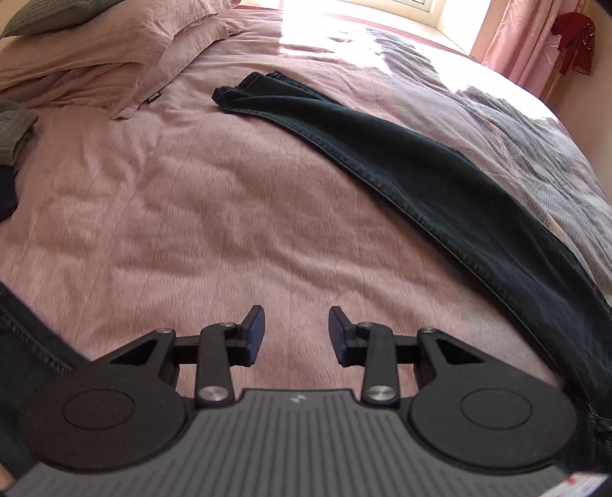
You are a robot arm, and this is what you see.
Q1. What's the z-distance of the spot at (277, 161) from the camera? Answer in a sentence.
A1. The spot at (277, 161) appears at a camera distance of 32.5 cm.

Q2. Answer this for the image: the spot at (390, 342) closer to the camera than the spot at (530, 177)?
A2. Yep

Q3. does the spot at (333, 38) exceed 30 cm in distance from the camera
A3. Yep

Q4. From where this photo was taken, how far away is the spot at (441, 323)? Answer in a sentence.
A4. The z-distance from the camera to the spot at (441, 323) is 24.1 cm.

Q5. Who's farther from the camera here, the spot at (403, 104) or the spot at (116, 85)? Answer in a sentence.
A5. Of the spot at (403, 104) and the spot at (116, 85), the one farther from the camera is the spot at (403, 104).

